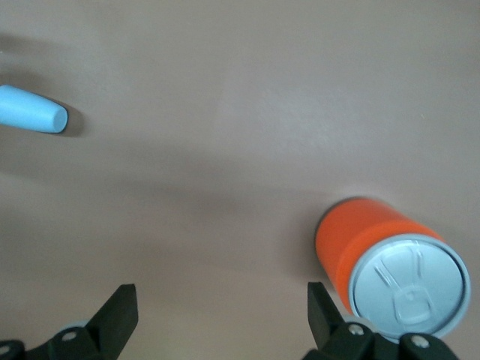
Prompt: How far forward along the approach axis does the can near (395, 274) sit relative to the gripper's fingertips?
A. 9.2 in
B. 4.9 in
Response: A

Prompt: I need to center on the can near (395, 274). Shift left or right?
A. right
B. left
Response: A

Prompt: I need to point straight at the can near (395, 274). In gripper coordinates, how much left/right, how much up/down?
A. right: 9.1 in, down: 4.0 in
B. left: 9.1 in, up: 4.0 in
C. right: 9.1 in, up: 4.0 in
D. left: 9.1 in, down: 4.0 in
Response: A

